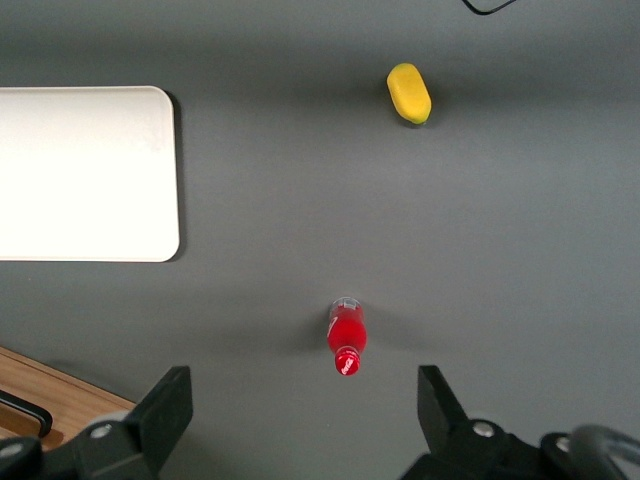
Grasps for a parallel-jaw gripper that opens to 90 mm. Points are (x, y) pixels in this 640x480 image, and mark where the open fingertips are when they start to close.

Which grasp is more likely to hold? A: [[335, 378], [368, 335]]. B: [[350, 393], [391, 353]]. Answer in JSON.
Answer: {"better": "A", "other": "misses"}

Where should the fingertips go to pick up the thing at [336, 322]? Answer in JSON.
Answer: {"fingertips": [[326, 350], [367, 348]]}

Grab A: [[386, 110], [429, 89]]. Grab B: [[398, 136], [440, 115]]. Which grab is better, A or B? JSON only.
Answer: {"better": "A", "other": "slips"}

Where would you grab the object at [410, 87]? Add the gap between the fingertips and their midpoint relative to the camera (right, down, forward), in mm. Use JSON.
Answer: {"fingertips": [[380, 112], [434, 83]], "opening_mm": 88, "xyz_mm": [118, -205, 553]}

